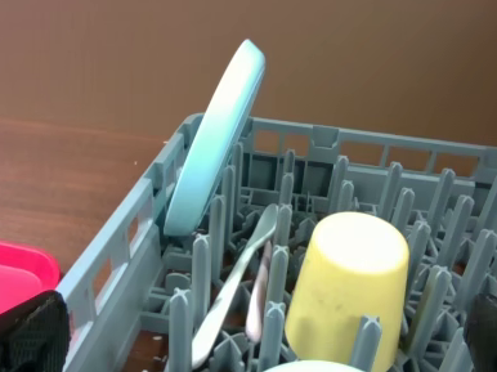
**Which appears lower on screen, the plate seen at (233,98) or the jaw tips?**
The jaw tips are lower in the photo.

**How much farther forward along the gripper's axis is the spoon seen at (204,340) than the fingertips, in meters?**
0.123 meters ahead.

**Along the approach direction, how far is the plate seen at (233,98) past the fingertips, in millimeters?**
205 millimeters from the fingertips.

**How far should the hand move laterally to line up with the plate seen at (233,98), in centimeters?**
Approximately 2.4 centimeters left.

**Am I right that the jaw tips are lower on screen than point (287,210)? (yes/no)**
Yes.

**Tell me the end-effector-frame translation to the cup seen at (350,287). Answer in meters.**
It's 0.045 meters right, 0.087 meters down and 0.107 meters forward.

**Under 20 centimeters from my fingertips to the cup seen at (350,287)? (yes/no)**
yes

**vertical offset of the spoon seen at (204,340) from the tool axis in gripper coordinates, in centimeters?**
It's 14.6 centimeters down.

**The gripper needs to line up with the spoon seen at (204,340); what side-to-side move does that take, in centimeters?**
That's 4.2 centimeters left.

